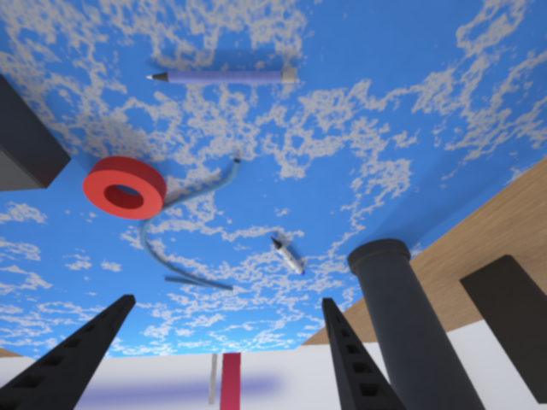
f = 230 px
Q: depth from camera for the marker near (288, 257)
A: Approx. 32 cm
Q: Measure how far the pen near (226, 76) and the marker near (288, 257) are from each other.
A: Approx. 24 cm
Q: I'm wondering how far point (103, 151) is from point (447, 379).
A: Approx. 37 cm
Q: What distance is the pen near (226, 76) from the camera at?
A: Approx. 15 cm
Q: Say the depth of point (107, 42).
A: Approx. 14 cm
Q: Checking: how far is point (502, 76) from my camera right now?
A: Approx. 17 cm
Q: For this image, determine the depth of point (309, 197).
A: Approx. 25 cm
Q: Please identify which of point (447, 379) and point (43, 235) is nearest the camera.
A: Point (447, 379)
